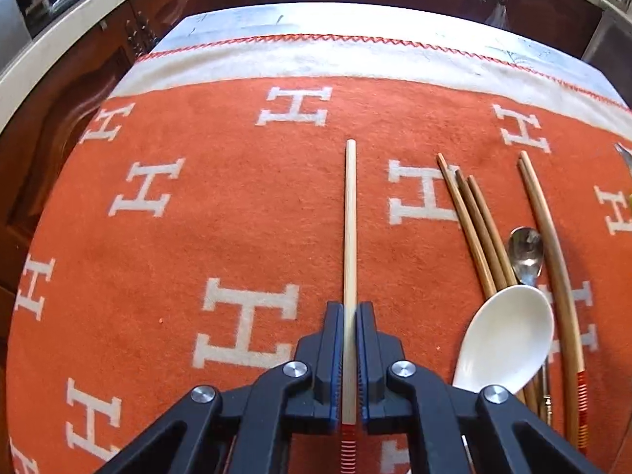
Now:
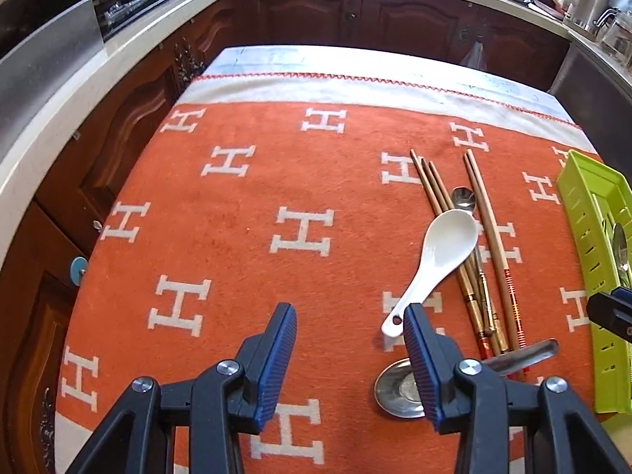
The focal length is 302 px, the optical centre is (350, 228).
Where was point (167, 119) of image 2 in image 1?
[91, 123]
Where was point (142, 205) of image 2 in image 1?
[47, 263]
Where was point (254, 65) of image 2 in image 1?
[213, 32]
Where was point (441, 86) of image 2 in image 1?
[473, 51]
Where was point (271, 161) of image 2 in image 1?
[204, 186]
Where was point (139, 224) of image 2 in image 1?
[44, 294]
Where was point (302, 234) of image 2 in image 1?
[243, 336]
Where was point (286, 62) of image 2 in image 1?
[256, 24]
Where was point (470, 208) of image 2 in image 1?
[535, 268]
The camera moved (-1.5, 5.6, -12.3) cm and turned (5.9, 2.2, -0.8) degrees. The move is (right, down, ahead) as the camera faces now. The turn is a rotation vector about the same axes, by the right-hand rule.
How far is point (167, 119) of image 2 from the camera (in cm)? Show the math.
Same point in image 1: (91, 123)
Lens distortion: too large to triangulate
Depth ≈ 30.9 cm
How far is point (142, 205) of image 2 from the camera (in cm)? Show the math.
Same point in image 1: (47, 263)
Lens distortion: too large to triangulate
Depth ≈ 23.9 cm
